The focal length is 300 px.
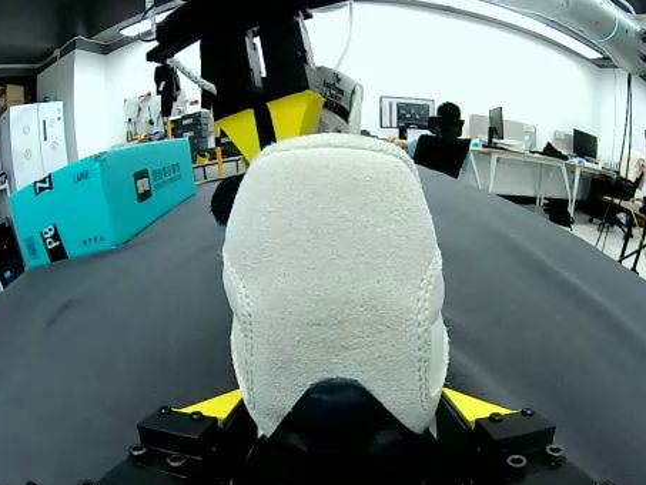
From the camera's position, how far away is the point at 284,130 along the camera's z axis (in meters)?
0.124

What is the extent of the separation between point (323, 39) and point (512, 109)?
240.3 centimetres

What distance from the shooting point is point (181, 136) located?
8.571ft

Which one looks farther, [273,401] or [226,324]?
[226,324]

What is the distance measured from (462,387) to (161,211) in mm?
606

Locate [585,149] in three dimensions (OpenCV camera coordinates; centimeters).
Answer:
(359.7, -148.7, 288.7)

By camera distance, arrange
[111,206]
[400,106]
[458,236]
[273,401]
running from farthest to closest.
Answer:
1. [400,106]
2. [111,206]
3. [458,236]
4. [273,401]

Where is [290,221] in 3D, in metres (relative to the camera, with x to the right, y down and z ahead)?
(-0.008, -0.005, 0.071)

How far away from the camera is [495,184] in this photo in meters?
3.364

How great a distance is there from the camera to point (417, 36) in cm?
271.5

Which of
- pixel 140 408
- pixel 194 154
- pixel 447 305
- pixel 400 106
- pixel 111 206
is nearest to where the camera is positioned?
pixel 140 408

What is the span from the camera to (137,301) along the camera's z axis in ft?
0.794

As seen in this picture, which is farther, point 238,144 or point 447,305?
point 447,305

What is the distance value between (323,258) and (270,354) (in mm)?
27

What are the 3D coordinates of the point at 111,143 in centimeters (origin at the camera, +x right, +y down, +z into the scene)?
(-259.6, -129.6, 289.8)

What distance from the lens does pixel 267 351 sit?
69mm

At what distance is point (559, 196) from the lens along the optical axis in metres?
3.333

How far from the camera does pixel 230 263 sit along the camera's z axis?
74 millimetres

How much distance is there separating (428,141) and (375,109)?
116.3 cm

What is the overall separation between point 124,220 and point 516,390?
1.763ft

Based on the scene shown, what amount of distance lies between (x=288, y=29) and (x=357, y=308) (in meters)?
0.126

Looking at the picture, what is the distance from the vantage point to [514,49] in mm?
2691

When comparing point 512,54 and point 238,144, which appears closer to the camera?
point 238,144
